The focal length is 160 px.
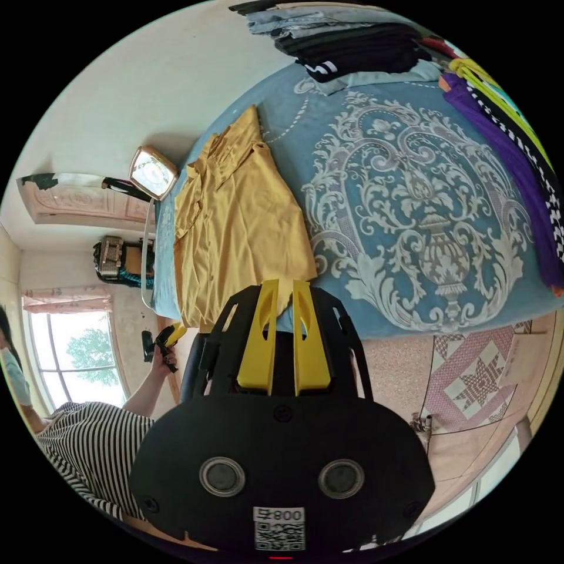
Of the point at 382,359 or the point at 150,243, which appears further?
the point at 150,243

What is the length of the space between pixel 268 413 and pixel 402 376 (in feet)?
2.784

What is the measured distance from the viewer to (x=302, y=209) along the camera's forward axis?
0.281 m

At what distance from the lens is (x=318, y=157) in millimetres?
256

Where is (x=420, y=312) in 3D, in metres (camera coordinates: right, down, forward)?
(0.176, 0.032, 0.168)

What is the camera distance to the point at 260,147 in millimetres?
331

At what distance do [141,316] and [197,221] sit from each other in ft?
10.609

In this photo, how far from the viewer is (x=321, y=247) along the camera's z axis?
25.9 cm

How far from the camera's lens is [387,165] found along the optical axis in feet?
0.602

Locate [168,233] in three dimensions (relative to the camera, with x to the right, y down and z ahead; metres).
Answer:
(-0.693, -0.325, 0.813)

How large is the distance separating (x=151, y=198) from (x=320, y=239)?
1515 mm

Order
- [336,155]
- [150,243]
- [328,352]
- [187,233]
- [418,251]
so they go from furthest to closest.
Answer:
1. [150,243]
2. [187,233]
3. [336,155]
4. [418,251]
5. [328,352]

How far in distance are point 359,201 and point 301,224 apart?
10.5 centimetres

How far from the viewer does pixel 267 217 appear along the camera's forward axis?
0.321 m

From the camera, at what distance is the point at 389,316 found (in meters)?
0.196

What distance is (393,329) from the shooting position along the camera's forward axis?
0.199m

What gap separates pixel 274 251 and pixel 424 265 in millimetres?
250

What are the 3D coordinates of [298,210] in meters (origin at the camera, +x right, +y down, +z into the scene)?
(0.025, -0.139, 0.277)

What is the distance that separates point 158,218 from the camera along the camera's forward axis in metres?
1.020

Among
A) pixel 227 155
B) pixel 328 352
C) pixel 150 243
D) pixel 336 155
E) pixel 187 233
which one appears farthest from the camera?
pixel 150 243

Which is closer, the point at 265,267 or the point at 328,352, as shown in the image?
the point at 328,352

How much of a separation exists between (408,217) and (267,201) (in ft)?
0.886

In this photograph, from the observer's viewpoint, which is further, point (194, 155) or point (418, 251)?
point (194, 155)
